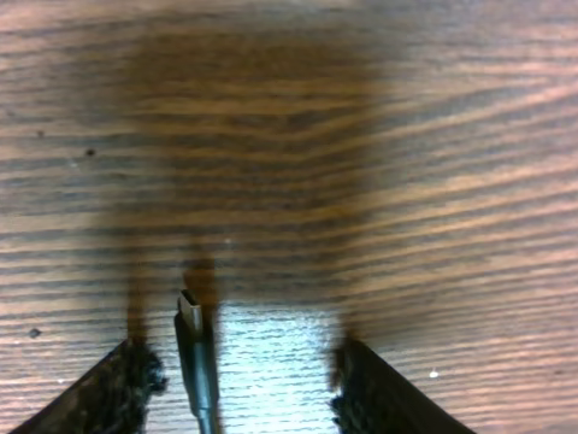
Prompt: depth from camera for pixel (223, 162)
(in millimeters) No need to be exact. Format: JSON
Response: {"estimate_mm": 79}

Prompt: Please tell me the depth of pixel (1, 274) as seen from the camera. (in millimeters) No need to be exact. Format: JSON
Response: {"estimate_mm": 83}

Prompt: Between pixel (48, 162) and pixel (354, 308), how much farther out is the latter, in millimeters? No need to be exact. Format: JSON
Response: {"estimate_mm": 20}

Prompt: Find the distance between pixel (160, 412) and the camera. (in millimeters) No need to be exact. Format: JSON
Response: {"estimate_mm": 103}

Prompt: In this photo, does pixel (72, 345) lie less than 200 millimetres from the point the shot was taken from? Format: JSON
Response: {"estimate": true}

